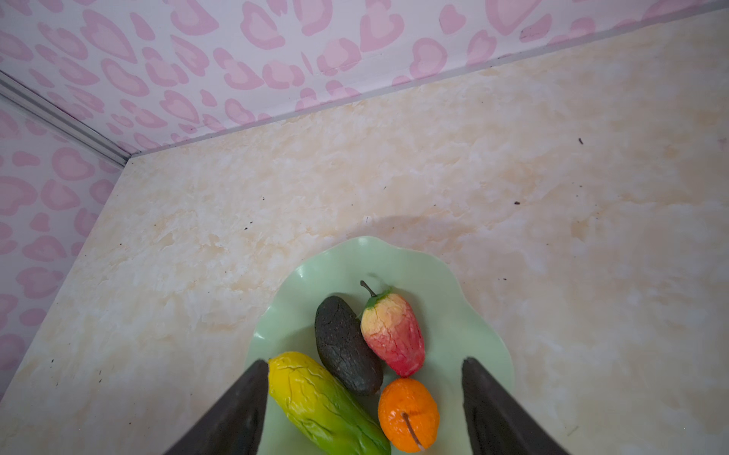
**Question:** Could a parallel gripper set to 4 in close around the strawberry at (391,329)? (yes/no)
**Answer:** yes

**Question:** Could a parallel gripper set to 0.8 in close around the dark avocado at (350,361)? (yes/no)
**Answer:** no

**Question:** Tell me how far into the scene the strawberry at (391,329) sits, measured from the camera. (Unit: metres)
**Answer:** Estimated at 0.222 m.

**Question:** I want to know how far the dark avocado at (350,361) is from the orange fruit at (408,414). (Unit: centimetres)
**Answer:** It's about 6.0 cm.

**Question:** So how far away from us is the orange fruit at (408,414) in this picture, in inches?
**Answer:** Approximately 7.9 in.

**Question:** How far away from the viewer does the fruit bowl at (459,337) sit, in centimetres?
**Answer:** That's 21.0 cm.

